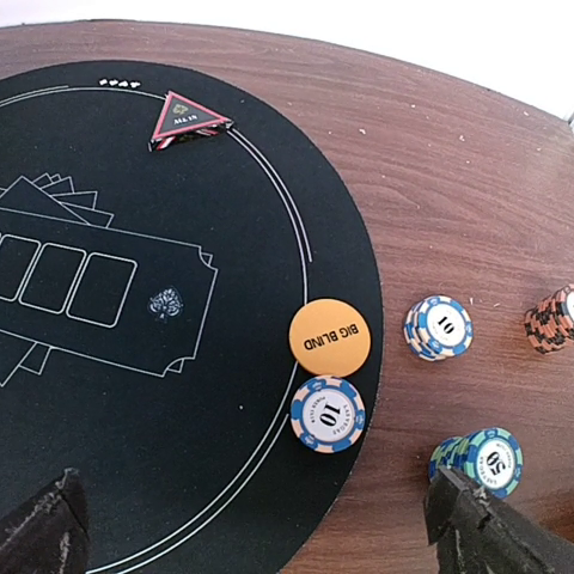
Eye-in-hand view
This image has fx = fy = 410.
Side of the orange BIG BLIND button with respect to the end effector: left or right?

Right, as far as I can tell.

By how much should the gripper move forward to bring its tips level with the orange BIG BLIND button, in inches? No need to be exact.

5 inches along the approach axis.

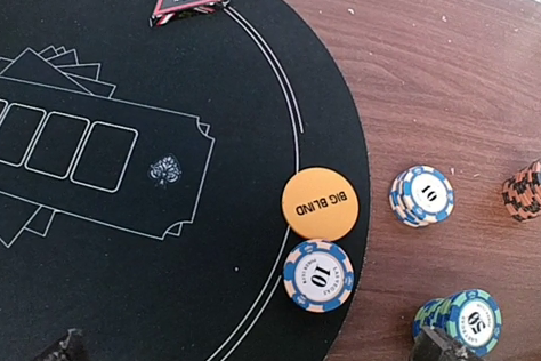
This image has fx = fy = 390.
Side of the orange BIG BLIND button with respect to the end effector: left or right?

Right, as far as I can tell.

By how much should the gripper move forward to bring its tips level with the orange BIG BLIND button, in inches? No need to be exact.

5 inches along the approach axis.

